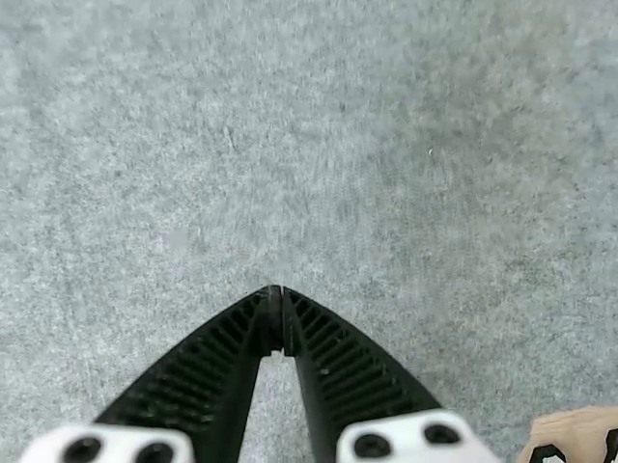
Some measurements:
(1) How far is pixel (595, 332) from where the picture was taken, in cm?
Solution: 29.8 cm
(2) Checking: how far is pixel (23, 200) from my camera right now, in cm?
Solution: 29.4 cm
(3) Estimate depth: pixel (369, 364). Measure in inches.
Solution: 3.8 in
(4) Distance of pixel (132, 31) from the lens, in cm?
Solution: 29.6 cm
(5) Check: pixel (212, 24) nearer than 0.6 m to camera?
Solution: Yes
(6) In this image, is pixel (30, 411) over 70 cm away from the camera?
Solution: No
